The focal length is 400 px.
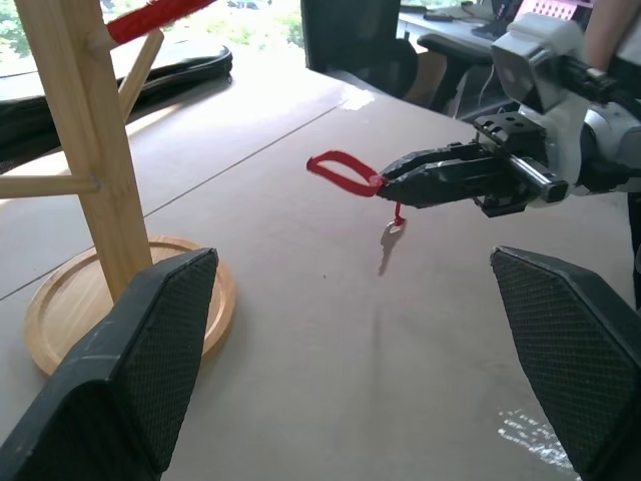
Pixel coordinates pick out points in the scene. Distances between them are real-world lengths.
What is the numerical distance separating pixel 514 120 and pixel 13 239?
1.222 feet

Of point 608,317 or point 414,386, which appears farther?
point 414,386

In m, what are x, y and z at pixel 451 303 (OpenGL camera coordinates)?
(0.100, -0.047, -0.302)

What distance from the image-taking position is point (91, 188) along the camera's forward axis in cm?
18.7

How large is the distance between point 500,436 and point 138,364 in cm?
23.2

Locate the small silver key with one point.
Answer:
(390, 233)

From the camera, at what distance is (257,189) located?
1.300ft

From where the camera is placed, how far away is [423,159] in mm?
245

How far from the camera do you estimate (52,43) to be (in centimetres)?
14.4

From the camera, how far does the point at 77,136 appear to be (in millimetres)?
171

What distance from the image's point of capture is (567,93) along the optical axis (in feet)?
0.699

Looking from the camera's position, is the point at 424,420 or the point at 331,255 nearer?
the point at 424,420

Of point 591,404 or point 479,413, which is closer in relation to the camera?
point 591,404

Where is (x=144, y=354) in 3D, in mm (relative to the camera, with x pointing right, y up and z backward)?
(-28, -18, -63)

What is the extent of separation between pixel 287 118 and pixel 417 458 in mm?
433

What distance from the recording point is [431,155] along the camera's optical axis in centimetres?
24.6

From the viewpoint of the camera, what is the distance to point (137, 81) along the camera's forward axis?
0.200 m

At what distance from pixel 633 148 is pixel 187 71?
19.32 inches
